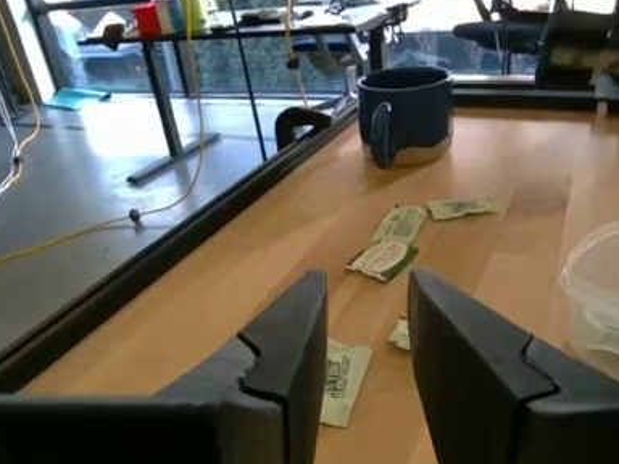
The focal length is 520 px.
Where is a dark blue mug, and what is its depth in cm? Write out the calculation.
Position in the image: (407, 91)
Edge pixels: (359, 118), (451, 115)
Span in the image = sqrt((451 - 359)**2 + (118 - 115)**2) = 92 px
Physical span ~ 10.1 cm
Distance = focal length * physical span / span in the image = 520 * 10.1 / 92 = 57.1 cm
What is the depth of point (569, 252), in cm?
39.6
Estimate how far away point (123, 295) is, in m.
0.403
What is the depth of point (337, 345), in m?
0.331
